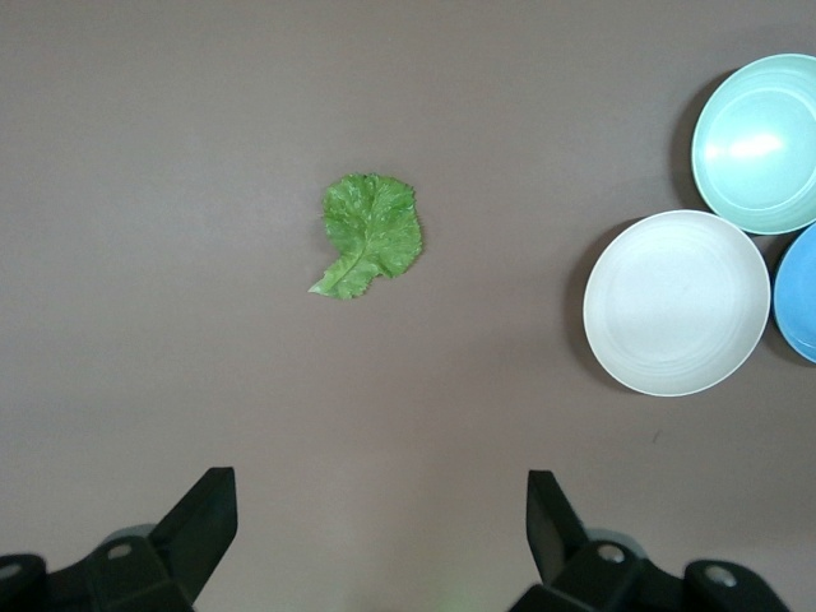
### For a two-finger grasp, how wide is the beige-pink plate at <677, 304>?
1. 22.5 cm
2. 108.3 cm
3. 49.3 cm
1

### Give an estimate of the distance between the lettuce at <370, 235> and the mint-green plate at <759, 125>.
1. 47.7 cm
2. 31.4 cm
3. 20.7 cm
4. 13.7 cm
1

